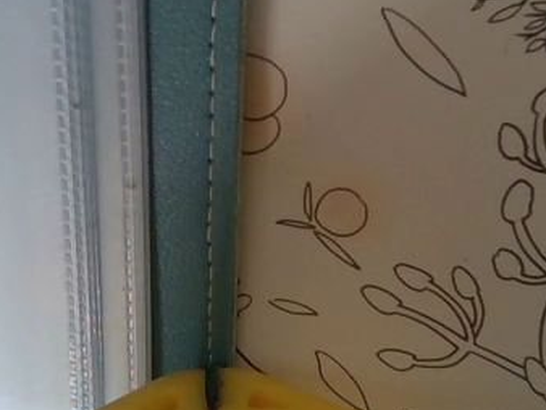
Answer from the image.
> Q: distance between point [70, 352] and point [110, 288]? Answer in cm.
1.3 centimetres.
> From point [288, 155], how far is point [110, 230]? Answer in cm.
2.6 centimetres.
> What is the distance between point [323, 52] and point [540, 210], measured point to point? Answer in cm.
3.3 centimetres.
